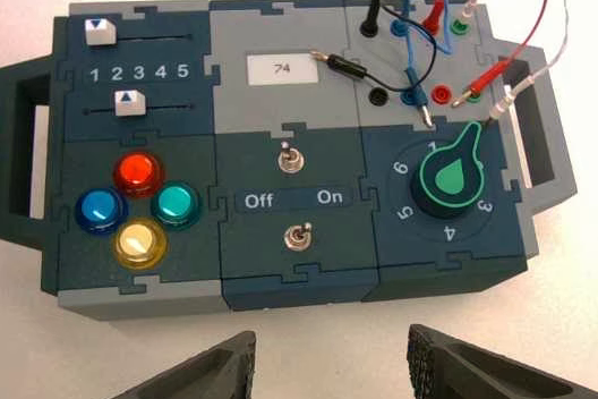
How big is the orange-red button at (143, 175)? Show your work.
Actual span: about 3.0 cm
Edge pixels: (114, 175), (163, 175)
Apparent span = 163 - 114 = 49 px
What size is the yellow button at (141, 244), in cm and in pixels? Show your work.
Actual span: about 3.1 cm
Edge pixels: (141, 218), (141, 269)
Apparent span = 269 - 218 = 51 px
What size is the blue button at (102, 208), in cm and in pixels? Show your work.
Actual span: about 3.0 cm
Edge pixels: (83, 228), (117, 193)
Apparent span = sqrt((117 - 83)^2 + (228 - 193)^2) = 49 px
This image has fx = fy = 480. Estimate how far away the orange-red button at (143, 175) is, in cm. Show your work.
Distance = focal length * actual span / apparent span = 480 * 3.0 / 49 = 29.4 cm
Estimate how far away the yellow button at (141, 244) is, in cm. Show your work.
Distance = focal length * actual span / apparent span = 480 * 3.1 / 51 = 29.2 cm
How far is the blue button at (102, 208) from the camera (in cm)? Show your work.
Distance = focal length * actual span / apparent span = 480 * 3.0 / 49 = 29.4 cm
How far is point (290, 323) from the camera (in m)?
0.378
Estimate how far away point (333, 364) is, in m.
0.372
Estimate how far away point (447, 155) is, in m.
0.305
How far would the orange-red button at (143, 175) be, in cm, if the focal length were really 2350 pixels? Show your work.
Distance = focal length * actual span / apparent span = 2350 * 3.0 / 49 = 143.9 cm
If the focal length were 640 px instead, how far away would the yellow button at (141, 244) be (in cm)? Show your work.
Distance = focal length * actual span / apparent span = 640 * 3.1 / 51 = 38.9 cm
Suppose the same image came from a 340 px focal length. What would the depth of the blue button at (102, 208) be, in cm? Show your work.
Distance = focal length * actual span / apparent span = 340 * 3.0 / 49 = 20.8 cm
